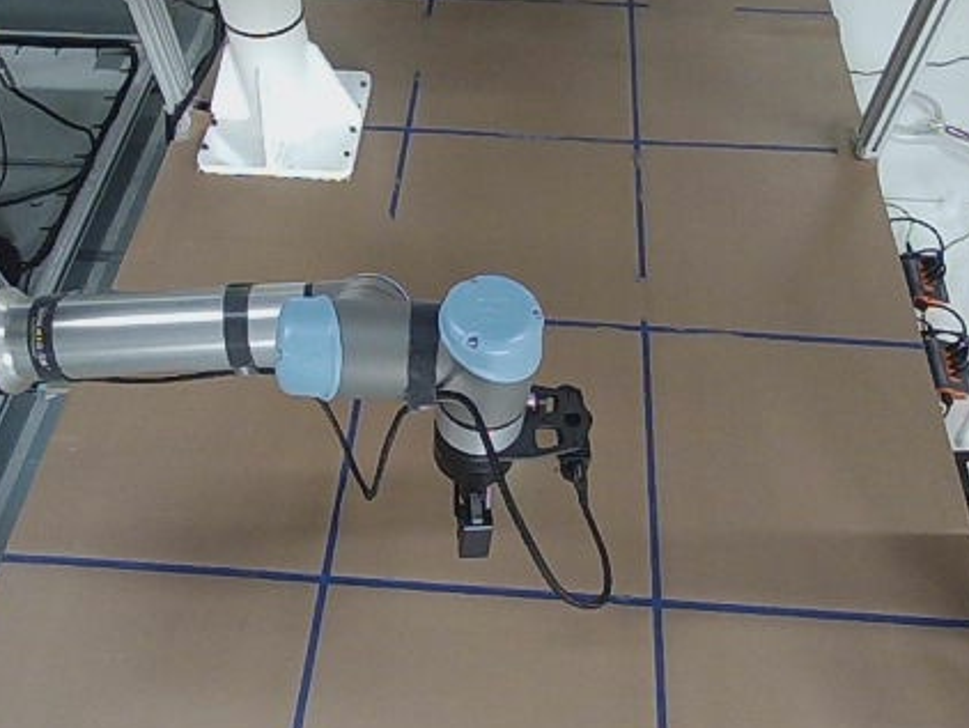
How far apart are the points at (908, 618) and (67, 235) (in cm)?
218.1
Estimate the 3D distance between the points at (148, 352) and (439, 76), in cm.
100.2
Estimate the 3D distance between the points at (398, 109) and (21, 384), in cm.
93.7
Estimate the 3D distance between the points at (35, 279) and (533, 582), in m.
1.766
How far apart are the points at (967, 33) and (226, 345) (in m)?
1.804
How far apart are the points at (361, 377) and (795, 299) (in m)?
0.867
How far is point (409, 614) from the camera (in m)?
1.002
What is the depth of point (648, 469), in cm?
111.3
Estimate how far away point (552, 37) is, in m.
1.644
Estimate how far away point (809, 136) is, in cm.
148.0
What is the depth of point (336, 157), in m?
1.420
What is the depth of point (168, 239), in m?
1.337
